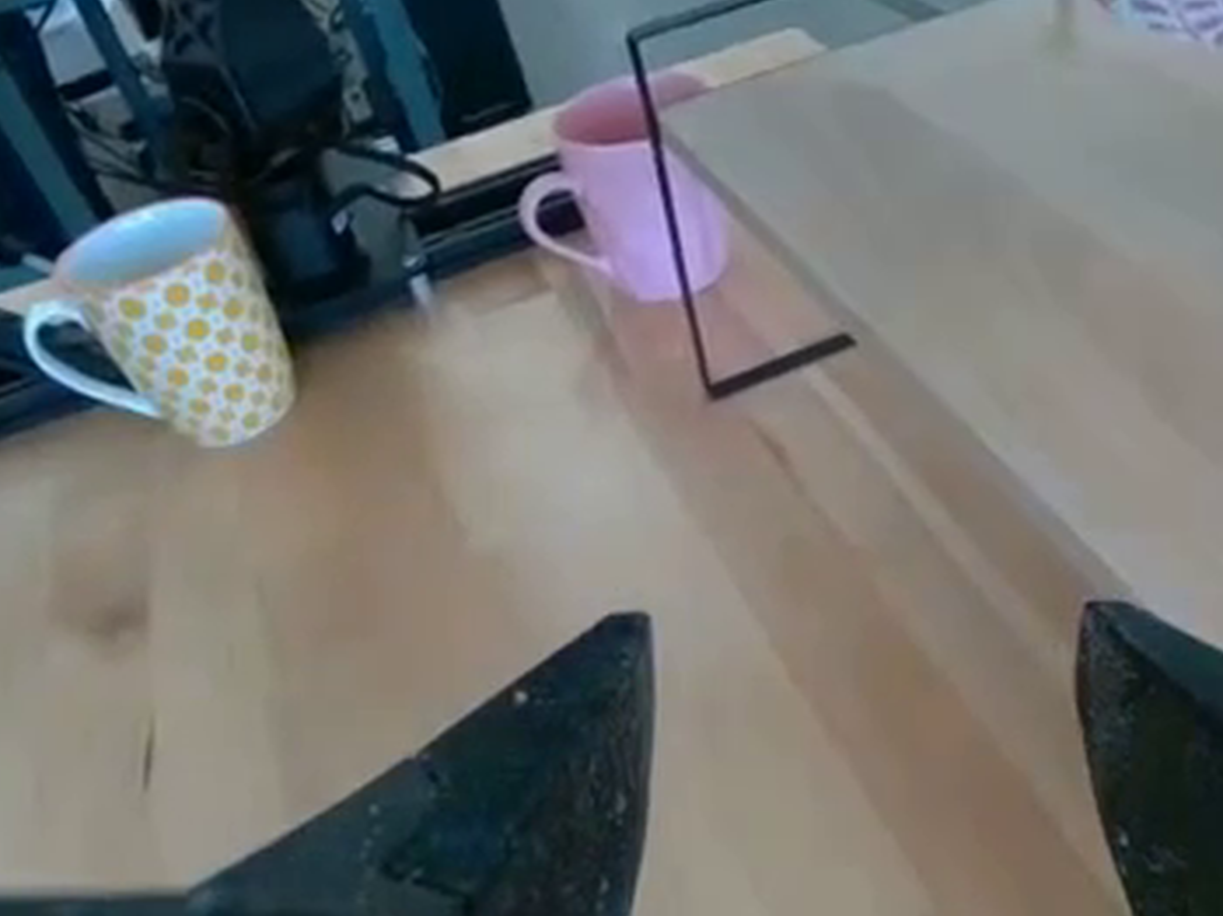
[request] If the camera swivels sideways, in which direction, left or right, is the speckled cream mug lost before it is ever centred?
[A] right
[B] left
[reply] A
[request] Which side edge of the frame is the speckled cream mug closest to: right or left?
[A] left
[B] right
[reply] A
